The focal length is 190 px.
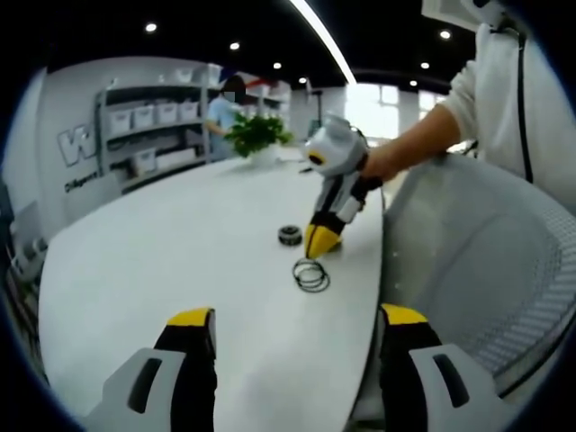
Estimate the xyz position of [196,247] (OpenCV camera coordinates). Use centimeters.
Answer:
(-17.9, 4.8, 32.1)

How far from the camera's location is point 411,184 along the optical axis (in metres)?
0.370

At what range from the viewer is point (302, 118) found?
5.007 metres

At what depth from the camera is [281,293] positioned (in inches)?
8.91

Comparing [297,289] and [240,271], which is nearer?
[297,289]

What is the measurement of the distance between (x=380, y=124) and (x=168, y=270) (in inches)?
223.39

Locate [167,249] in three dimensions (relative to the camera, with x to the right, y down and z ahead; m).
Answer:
(-0.241, 0.055, 0.309)

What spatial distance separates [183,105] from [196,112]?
0.801 ft

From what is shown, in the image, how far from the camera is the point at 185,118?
6.233ft

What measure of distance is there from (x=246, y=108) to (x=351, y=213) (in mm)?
3975

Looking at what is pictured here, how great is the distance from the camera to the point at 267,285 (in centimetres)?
23.9

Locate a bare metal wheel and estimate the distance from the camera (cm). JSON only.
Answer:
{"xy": [288, 234], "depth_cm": 32.5}

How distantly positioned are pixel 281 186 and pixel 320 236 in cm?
44.1

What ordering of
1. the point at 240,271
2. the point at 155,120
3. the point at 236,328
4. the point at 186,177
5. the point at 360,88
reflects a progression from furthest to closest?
the point at 360,88
the point at 155,120
the point at 186,177
the point at 240,271
the point at 236,328

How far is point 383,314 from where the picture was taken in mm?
93

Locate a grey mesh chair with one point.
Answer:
(486, 261)

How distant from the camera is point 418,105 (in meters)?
3.725

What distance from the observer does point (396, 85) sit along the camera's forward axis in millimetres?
3756

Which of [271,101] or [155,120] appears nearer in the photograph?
[155,120]
